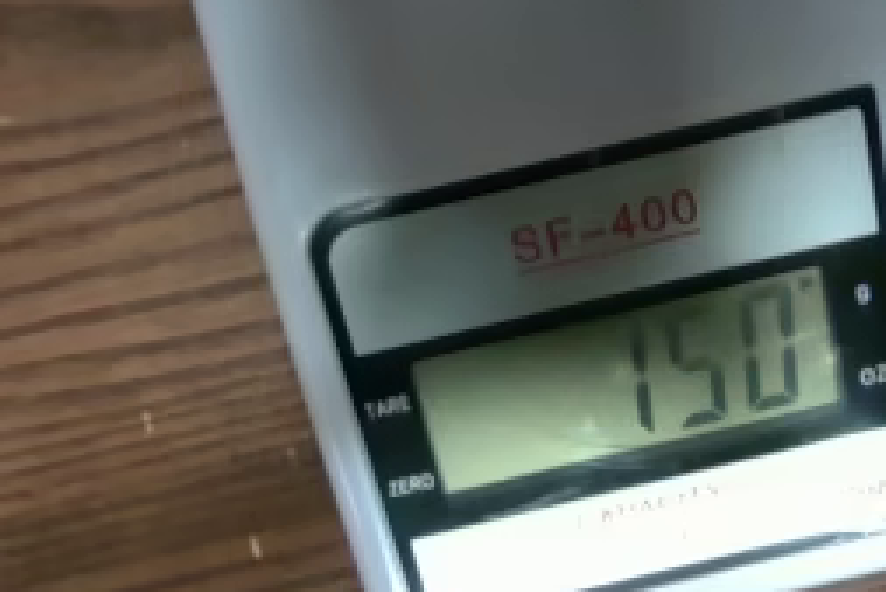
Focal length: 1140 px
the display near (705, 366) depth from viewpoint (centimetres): 14.2
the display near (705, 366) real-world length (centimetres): 5.2
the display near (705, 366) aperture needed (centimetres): 1.7
